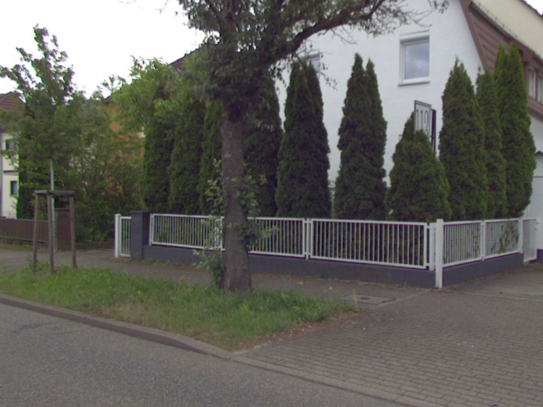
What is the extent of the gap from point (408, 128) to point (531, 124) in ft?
13.3

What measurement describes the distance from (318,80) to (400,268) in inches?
174

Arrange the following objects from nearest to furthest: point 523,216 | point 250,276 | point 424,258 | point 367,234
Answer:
point 250,276 < point 424,258 < point 367,234 < point 523,216

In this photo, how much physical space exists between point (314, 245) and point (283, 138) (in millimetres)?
2221

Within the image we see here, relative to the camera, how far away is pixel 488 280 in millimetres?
10353

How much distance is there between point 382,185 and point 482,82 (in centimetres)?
341

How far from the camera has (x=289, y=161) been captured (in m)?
11.5

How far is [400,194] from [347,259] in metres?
1.66

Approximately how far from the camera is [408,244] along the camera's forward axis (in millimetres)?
9789

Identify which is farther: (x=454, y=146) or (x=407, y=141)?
(x=454, y=146)

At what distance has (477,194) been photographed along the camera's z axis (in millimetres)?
10511

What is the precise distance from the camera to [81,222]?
66.3ft

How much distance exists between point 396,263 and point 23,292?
6.64 meters

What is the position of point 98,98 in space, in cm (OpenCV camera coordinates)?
(-575, -343, 1941)

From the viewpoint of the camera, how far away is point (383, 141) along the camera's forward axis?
1069cm

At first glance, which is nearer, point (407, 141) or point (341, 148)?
point (407, 141)

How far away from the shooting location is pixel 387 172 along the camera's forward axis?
10.8 metres

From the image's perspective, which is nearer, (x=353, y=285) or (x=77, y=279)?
(x=353, y=285)

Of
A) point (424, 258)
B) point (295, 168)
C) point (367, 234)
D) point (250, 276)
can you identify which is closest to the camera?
point (250, 276)

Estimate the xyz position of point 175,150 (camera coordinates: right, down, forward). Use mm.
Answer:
(-2313, -1243, 14060)

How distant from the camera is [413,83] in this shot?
16718 mm

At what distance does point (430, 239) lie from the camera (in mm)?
9402

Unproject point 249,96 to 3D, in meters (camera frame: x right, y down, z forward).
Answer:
(-0.31, -1.48, 8.19)
